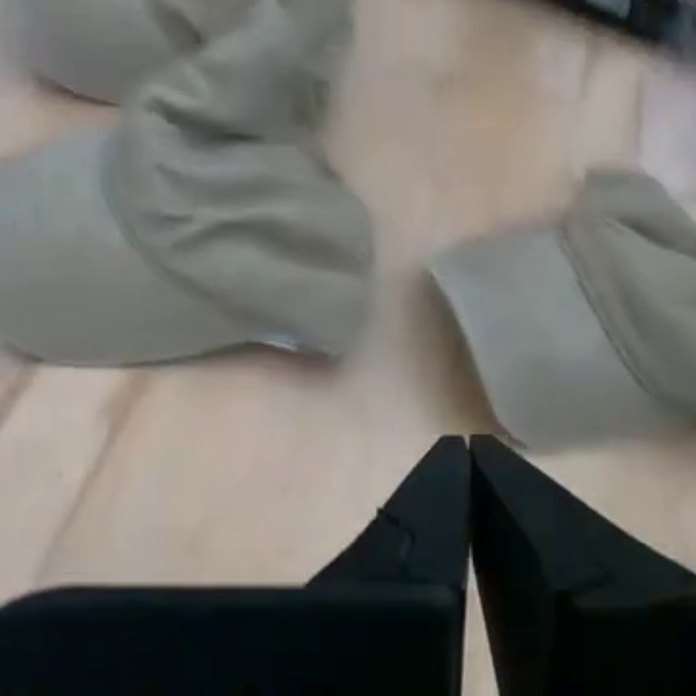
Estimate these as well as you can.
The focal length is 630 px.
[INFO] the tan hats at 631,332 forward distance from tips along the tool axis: 201 mm
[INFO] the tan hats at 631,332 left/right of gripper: Right
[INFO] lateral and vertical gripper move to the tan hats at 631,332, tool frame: Right 101 mm and down 44 mm
